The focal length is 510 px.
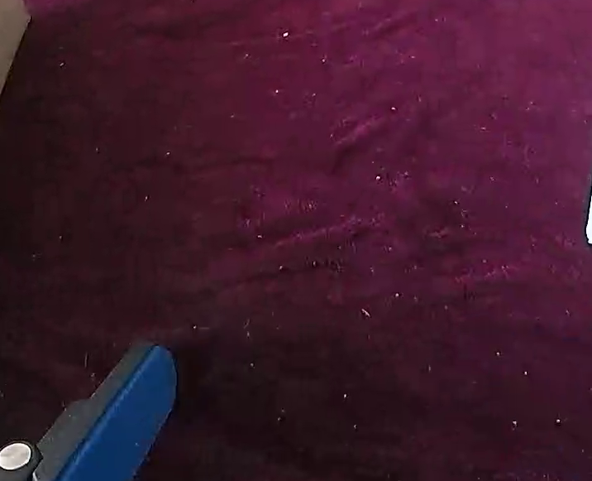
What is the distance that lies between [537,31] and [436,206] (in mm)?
83

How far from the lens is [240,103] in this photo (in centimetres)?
15.4

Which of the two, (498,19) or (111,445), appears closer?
(111,445)

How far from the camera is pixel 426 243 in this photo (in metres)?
0.122

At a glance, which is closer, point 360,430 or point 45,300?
point 360,430

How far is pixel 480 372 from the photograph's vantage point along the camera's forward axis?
105 millimetres

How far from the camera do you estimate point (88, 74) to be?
0.576 feet

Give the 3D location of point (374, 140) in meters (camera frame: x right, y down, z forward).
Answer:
(0.022, -0.028, 0.139)

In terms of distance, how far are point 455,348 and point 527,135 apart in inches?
2.63

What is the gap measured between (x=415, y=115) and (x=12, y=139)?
0.475 feet

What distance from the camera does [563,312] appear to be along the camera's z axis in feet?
0.351

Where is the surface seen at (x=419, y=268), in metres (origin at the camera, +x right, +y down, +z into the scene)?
(0.029, 0.007, 0.119)

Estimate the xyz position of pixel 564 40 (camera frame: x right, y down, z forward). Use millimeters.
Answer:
(91, -69, 148)

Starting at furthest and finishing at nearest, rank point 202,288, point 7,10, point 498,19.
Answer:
point 7,10 → point 498,19 → point 202,288

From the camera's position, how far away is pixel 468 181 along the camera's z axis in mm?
128

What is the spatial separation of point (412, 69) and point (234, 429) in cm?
11.6

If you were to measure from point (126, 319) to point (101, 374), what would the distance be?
1.6 cm

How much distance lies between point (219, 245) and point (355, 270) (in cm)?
3.6

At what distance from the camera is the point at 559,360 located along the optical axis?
0.335 ft

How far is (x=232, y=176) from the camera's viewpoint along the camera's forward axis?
0.462ft

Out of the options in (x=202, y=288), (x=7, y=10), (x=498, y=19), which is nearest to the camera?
(x=202, y=288)

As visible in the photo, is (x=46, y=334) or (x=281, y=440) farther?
(x=46, y=334)

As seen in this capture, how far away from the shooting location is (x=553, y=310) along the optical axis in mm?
108
